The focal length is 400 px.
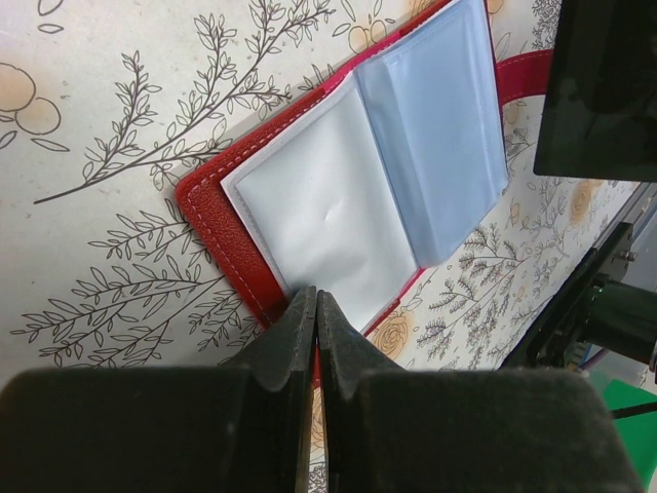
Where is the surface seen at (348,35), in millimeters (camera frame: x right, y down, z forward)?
(9, -74, 137)

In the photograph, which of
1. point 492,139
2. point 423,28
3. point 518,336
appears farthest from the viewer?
point 518,336

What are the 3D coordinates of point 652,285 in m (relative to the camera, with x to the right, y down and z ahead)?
(0.472, 0.050, 0.565)

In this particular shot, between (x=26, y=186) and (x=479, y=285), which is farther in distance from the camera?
(x=479, y=285)

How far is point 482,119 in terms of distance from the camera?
7.14 inches

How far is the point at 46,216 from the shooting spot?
0.096 metres

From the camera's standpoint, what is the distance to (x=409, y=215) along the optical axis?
0.562 ft

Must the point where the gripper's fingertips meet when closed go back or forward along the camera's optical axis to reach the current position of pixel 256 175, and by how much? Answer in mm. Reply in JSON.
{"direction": "back", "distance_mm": 27}

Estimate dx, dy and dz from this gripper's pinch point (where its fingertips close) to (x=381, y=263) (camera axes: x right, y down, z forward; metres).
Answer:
(0.027, -0.012, 0.021)

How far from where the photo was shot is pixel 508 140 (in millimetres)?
222

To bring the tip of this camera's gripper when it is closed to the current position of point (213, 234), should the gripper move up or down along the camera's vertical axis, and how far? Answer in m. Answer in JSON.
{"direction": "up", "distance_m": 0.023}

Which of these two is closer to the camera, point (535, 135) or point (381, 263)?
point (381, 263)

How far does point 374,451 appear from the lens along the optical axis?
0.031 metres

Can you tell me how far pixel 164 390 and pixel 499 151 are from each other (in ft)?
0.657

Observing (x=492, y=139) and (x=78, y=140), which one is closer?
(x=78, y=140)

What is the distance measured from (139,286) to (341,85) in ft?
0.300

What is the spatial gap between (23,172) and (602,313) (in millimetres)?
417

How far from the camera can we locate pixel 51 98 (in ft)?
0.298

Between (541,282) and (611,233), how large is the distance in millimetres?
149

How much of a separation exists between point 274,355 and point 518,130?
0.207 meters

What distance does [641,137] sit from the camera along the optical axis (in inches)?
6.76

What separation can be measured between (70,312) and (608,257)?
1.425 ft

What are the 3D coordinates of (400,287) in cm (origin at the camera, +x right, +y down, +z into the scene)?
(3.6, 1.7, 18.3)

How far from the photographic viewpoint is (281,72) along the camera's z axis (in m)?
0.125

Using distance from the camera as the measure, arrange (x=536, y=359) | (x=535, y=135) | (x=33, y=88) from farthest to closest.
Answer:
(x=536, y=359) > (x=535, y=135) > (x=33, y=88)

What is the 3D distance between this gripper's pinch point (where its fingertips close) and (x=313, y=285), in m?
0.005

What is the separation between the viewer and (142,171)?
107 mm
